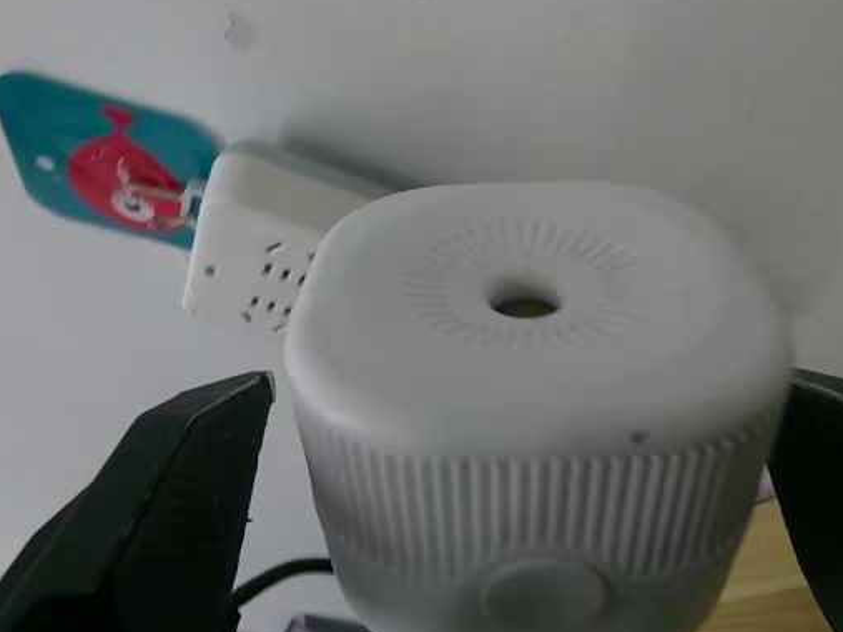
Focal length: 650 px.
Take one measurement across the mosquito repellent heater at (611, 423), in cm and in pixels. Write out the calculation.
Actual size ≈ 5.2 cm
Edge pixels: (300, 433), (780, 418)
Size in pixels = √((780 − 300)² + (433 − 418)²) = 480 px
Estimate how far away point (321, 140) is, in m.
0.223
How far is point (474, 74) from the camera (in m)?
0.197
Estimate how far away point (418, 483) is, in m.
0.064
